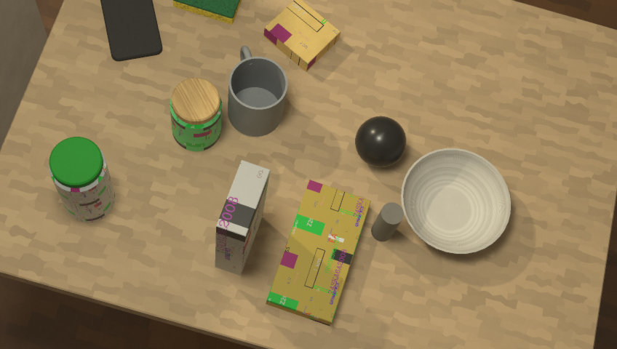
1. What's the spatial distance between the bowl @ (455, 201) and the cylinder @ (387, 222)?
Close to 0.15 meters.
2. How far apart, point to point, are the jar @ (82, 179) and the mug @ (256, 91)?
About 0.33 meters apart.
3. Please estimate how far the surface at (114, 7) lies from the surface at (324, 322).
It comes to 0.56 meters.
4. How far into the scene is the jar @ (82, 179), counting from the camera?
1.15 meters, roughly.
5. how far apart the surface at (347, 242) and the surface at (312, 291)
Straight line: 0.08 meters.
